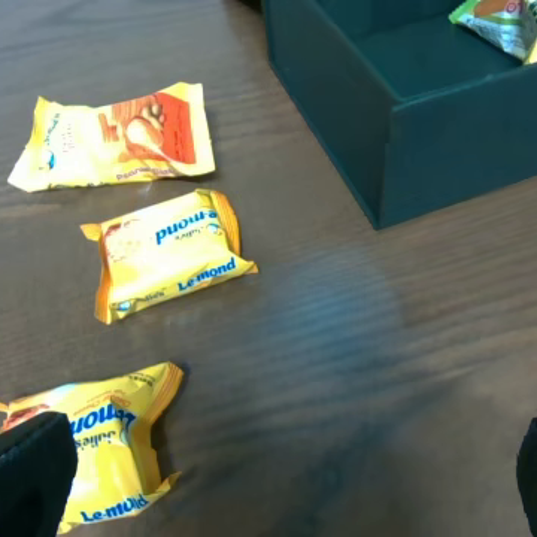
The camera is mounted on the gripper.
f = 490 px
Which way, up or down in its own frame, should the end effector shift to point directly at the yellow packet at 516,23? up
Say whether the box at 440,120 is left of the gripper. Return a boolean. False
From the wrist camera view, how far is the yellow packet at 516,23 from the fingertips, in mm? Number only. 345
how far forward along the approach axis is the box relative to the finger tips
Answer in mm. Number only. 148
